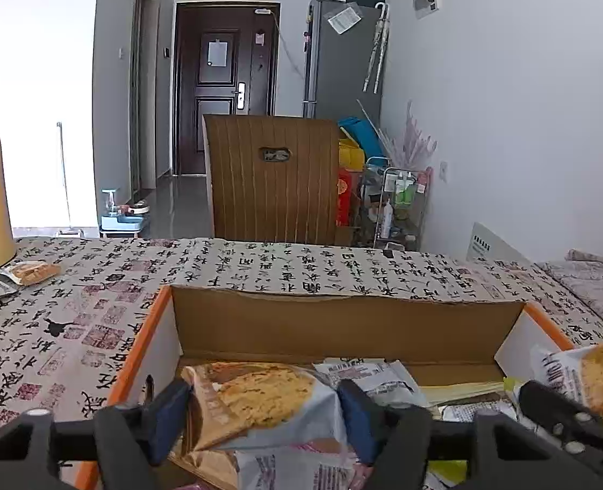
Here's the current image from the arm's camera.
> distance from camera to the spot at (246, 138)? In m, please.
1.073m
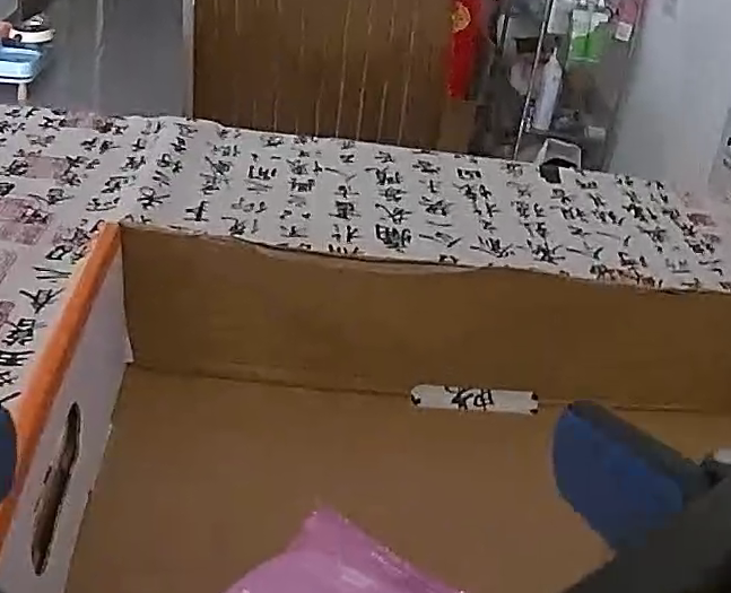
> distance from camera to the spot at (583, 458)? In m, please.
0.132m
